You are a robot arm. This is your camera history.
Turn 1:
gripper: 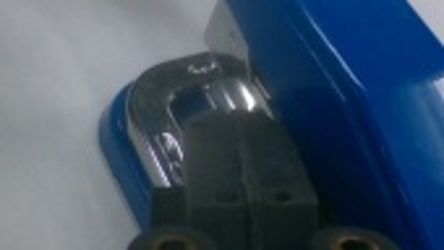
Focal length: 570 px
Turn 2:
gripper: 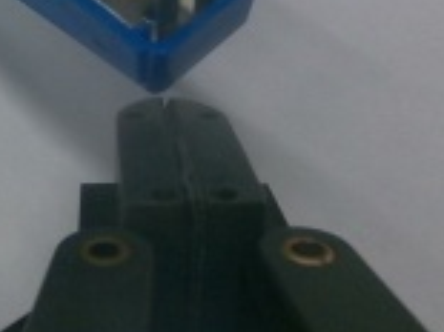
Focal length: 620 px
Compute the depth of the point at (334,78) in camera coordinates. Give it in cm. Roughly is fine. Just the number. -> 13
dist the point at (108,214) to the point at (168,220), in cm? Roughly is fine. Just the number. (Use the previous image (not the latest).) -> 5
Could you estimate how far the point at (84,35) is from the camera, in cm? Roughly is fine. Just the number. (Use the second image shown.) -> 10
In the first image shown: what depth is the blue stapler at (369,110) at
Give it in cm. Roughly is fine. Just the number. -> 9
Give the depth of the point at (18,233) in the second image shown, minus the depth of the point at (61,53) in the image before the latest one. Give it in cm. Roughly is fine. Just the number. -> -4
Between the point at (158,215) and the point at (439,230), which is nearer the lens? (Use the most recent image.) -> point at (158,215)
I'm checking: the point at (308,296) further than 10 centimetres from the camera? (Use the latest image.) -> Nope.
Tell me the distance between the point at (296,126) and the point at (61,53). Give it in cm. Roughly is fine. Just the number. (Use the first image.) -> 8
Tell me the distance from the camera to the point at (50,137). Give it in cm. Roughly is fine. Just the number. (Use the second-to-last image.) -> 13
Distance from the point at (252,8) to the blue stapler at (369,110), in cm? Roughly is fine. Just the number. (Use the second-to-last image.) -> 3
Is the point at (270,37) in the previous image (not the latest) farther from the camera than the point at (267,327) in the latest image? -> Yep.
